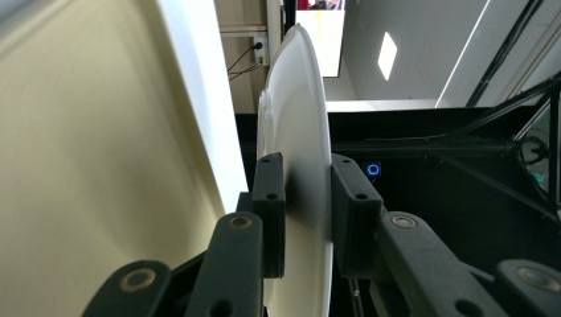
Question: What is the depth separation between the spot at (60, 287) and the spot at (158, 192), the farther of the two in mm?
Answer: 87

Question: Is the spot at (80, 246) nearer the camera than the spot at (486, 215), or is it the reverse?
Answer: spot at (80, 246)

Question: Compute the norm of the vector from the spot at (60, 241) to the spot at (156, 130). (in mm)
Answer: 101

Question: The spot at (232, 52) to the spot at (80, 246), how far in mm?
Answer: 1602

